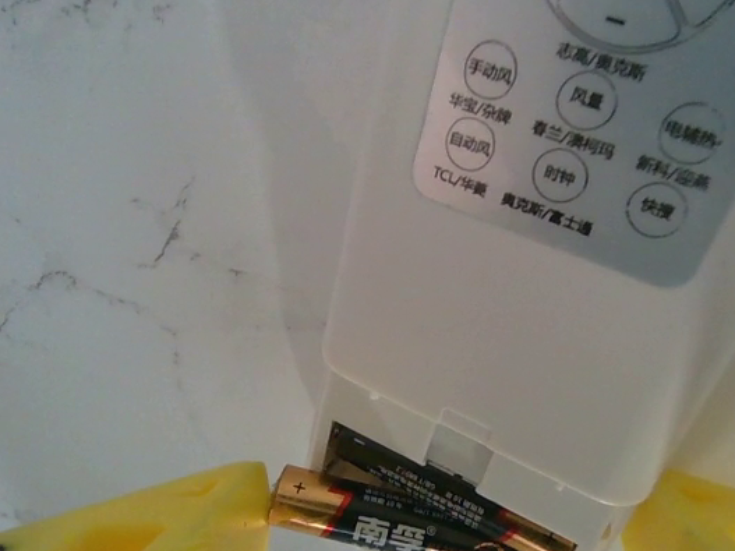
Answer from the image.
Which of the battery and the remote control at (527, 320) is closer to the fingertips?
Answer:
the battery
